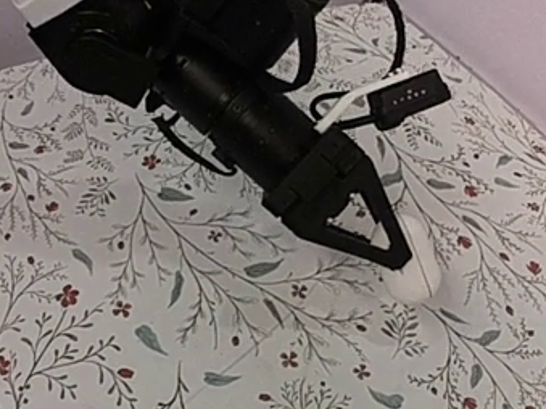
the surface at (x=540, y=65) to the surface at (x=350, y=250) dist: 46 cm
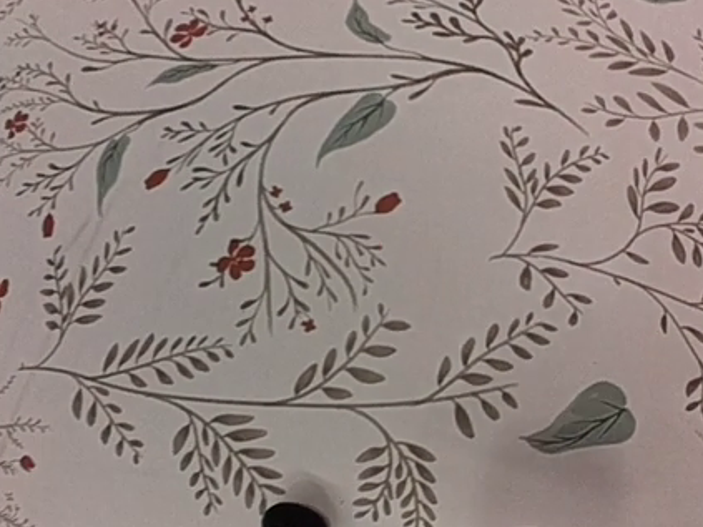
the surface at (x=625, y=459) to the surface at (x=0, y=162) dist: 26 cm
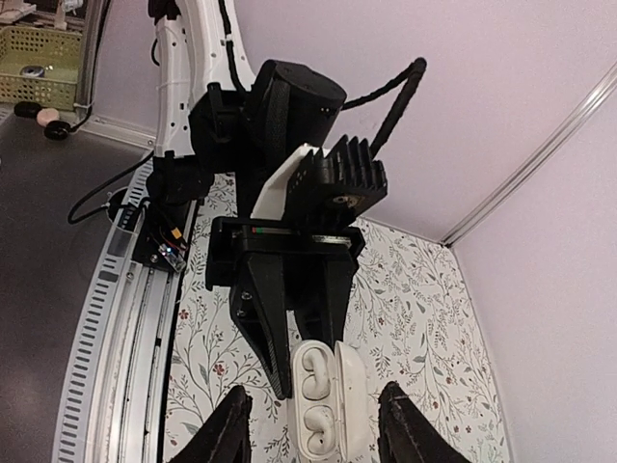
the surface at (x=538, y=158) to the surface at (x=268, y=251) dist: 84 cm
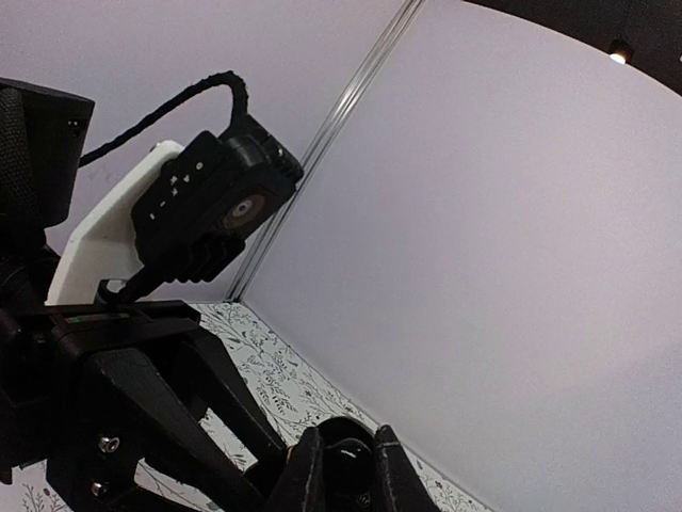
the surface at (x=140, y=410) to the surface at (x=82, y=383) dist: 2 cm
